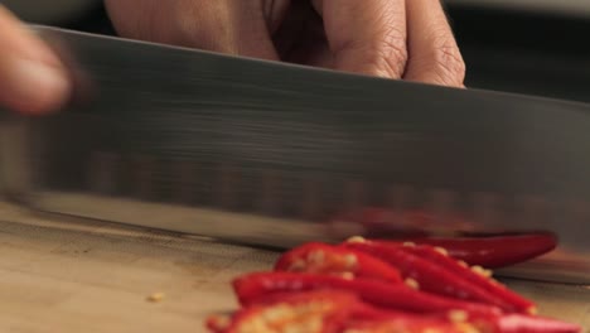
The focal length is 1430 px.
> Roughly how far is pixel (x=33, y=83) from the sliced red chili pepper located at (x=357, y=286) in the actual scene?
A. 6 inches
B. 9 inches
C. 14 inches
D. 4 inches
D
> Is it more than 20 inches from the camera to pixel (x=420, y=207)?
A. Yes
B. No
B
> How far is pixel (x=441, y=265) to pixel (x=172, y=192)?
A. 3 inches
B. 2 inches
A
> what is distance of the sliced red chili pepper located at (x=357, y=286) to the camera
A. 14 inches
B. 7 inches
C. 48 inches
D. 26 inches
A
